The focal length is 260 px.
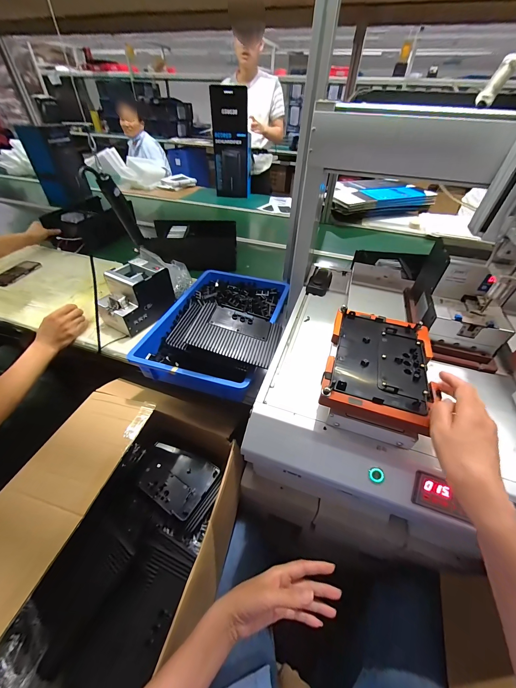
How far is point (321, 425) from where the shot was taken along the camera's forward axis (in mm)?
395

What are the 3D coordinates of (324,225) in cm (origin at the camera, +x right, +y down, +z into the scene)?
(36.8, -65.7, 143.4)

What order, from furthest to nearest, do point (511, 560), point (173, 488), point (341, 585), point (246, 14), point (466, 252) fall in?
1. point (246, 14)
2. point (341, 585)
3. point (173, 488)
4. point (466, 252)
5. point (511, 560)

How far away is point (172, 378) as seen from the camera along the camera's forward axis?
24.73 inches

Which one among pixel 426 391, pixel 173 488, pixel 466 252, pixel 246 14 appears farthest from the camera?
pixel 246 14

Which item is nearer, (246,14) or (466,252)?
(466,252)

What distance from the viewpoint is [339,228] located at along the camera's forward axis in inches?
56.39

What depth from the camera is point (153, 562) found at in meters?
0.494

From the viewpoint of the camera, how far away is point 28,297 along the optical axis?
1002 mm

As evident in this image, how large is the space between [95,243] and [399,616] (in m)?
1.567

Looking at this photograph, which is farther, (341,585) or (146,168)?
(146,168)

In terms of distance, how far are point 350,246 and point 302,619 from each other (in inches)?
54.37

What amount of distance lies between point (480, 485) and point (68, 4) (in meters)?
2.034

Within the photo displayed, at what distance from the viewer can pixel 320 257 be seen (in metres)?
1.184

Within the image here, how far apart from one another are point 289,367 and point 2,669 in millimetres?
576

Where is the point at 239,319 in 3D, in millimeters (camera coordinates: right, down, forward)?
(-42, -56, 589)

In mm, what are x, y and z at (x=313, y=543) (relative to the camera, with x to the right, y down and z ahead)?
(182, 659, 853)

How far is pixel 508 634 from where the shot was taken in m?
0.244

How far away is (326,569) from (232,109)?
2.041 metres

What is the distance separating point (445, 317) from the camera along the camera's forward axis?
0.472 metres

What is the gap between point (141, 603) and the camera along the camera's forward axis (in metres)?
0.459

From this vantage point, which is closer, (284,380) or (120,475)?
(284,380)

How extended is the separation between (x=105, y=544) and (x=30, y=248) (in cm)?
129.0
